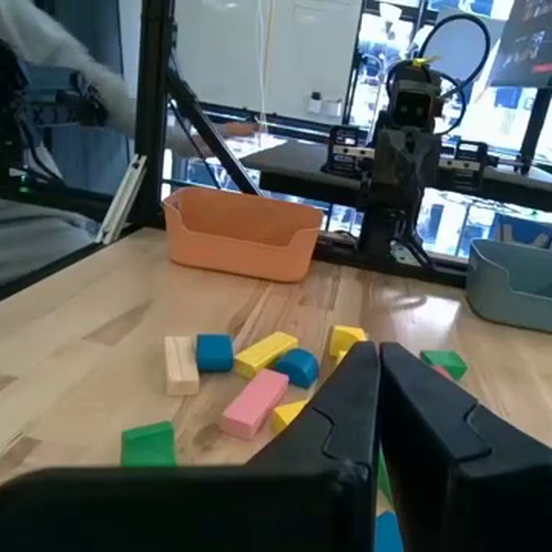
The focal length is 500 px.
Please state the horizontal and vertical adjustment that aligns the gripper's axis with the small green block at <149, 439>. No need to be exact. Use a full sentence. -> The gripper is lined up with the small green block at <149, 439> once it moves 0.12 meters left and 0.14 meters down.
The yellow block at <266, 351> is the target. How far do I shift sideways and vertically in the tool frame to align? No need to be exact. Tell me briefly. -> Go 0.07 meters left and 0.16 meters down.
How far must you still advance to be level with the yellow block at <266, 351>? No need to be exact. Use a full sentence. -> The fingertips would draw even with the yellow block at <266, 351> after a forward move of 0.30 meters.
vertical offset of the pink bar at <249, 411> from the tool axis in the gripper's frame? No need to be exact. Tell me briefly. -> Move the gripper 0.16 meters down.
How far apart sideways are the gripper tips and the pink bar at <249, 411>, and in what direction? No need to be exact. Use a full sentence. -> Measured sideways from the fingers, the position of the pink bar at <249, 411> is 0.07 meters left.
